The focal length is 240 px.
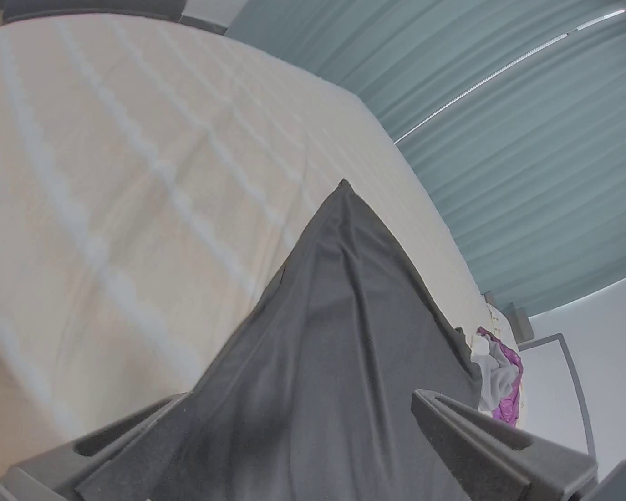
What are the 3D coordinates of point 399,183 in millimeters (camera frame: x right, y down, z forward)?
(273, -216, 728)

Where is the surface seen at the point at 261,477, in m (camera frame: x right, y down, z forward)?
(-0.033, 0.144, 0.107)

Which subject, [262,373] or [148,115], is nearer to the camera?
[262,373]

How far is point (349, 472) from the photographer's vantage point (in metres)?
0.148

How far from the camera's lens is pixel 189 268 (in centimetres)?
15.0

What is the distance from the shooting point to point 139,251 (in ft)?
0.424

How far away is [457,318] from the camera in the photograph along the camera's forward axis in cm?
58.8

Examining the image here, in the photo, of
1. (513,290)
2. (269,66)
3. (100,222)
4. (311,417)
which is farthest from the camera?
(513,290)

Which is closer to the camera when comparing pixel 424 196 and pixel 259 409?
pixel 259 409

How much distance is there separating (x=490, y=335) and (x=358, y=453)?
0.789m

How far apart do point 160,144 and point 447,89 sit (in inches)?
65.37

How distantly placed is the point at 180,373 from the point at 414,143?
169.3 cm

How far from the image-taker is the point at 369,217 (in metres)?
0.384

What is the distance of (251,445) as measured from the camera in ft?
0.377

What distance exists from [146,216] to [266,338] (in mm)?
120

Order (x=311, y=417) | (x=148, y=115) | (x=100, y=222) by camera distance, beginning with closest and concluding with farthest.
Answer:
1. (x=100, y=222)
2. (x=311, y=417)
3. (x=148, y=115)

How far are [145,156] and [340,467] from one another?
0.300 m

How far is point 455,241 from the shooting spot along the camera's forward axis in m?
1.580

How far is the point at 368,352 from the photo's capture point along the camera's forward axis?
236 mm

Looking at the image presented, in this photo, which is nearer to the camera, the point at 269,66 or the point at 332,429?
the point at 332,429

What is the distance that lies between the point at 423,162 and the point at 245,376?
1.672m

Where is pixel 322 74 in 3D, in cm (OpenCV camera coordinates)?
(7.5, -124.0, 147.4)

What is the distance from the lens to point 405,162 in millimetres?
1101
